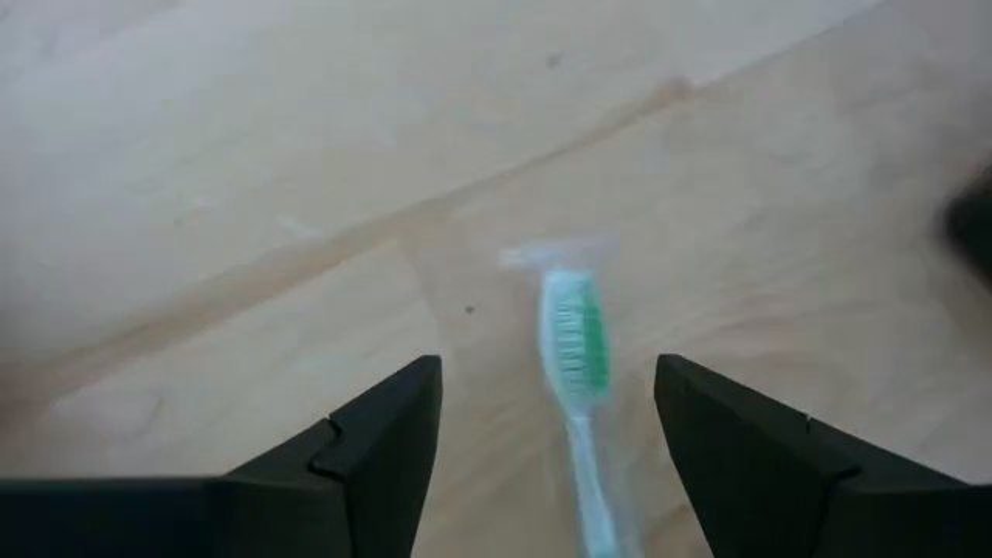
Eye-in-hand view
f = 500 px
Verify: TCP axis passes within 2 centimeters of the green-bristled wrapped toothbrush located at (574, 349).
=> yes
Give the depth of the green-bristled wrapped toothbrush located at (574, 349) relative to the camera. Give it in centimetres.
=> 13 centimeters
